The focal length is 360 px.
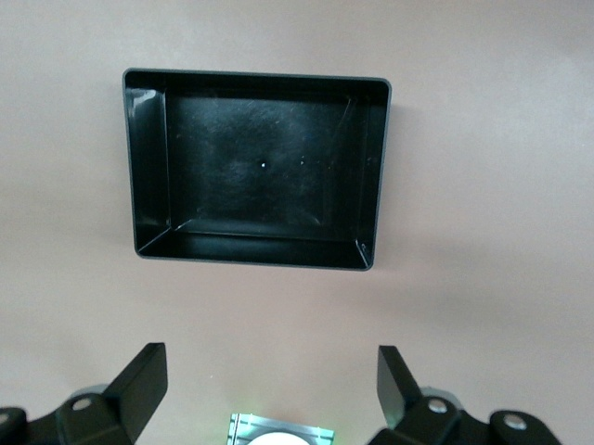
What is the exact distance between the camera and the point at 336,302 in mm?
599

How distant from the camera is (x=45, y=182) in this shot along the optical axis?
0.570m

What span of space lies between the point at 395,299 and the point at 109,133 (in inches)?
20.59

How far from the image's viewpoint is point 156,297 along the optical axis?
613mm

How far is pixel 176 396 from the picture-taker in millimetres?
662

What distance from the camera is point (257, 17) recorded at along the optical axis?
0.497 metres

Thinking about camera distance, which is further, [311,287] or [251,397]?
[251,397]

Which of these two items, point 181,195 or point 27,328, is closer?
point 181,195

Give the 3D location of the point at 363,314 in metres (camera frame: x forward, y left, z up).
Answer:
(0.602, -0.107, -0.152)

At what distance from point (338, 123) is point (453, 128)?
16.8 cm

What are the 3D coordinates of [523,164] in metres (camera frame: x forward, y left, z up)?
(0.529, -0.333, 0.088)

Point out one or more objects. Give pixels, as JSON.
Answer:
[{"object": "box", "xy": [278, 434]}]

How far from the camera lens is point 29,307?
2.064ft

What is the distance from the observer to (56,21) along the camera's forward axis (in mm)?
510

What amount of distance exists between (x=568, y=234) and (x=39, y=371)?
0.944 m

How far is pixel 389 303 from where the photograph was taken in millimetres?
595

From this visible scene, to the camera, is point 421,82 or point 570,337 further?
point 570,337

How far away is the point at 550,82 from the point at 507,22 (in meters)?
0.105
